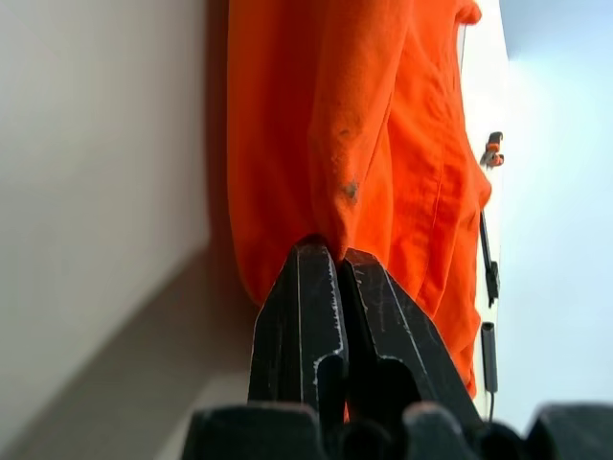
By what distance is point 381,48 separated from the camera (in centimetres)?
8.1

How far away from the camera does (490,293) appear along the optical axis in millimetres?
570

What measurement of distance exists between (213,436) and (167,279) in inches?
2.50

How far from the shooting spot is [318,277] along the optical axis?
7.1 cm

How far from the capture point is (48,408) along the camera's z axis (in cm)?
7.7

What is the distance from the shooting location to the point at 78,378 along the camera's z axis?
0.08 m

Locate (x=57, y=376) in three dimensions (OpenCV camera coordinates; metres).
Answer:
(-0.051, 0.031, 0.078)

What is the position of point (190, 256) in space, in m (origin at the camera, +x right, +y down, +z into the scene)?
(-0.032, 0.008, 0.109)

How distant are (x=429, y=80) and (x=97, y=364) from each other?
0.569 feet

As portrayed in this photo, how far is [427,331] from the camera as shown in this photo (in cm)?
6.3

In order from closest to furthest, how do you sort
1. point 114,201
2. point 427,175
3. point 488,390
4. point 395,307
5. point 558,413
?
point 558,413
point 395,307
point 114,201
point 427,175
point 488,390

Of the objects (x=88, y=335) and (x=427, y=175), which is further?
(x=427, y=175)

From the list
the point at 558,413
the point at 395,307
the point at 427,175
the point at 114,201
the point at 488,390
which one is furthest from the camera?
the point at 488,390

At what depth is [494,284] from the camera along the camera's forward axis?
57.6 cm

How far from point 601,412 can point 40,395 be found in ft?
0.31

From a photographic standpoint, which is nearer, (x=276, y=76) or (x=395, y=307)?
(x=395, y=307)

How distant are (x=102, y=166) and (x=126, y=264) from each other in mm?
24

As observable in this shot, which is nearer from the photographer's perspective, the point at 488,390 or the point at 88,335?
the point at 88,335

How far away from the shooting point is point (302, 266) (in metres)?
0.07

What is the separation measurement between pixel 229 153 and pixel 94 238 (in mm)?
39

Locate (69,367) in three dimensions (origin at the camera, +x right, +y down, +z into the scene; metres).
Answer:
(-0.050, 0.030, 0.080)

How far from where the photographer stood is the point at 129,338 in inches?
3.60
